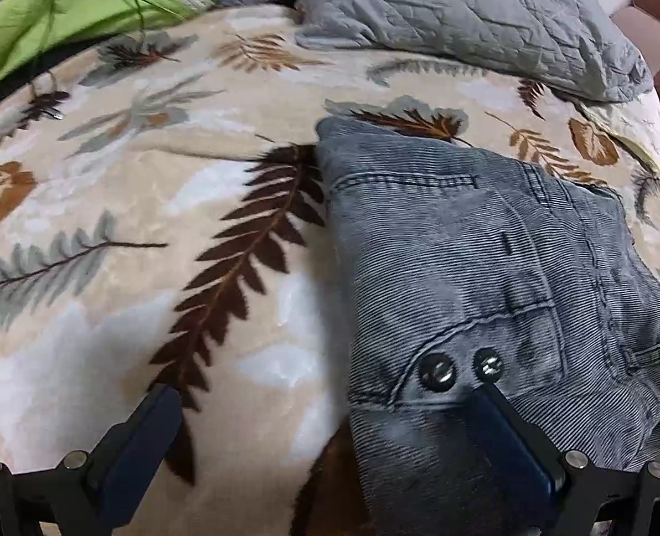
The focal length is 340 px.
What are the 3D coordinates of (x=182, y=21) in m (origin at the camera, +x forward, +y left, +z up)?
(0.393, 0.225, 0.391)

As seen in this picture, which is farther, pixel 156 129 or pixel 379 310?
pixel 156 129

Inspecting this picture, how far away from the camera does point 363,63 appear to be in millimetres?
374

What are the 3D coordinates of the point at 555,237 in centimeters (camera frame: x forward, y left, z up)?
(14.8, -11.7, 1.8)

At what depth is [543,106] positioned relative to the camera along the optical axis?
15.78 inches

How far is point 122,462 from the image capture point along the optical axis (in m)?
0.065

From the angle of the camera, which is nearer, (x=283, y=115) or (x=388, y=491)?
(x=388, y=491)

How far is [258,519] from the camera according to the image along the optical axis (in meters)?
0.110

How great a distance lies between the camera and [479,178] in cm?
18.0

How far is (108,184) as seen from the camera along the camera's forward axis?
198 mm

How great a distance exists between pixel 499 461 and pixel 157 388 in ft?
0.360

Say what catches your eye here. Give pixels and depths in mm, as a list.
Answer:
- pants [485,297]: 129 mm
- cream blanket [114,219]: 182 mm

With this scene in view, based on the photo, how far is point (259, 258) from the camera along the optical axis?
7.10 inches

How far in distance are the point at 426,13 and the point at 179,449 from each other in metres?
0.535

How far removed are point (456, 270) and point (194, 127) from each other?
0.224 m

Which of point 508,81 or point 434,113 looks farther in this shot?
point 508,81

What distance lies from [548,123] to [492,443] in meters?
0.460

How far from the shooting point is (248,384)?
141 mm
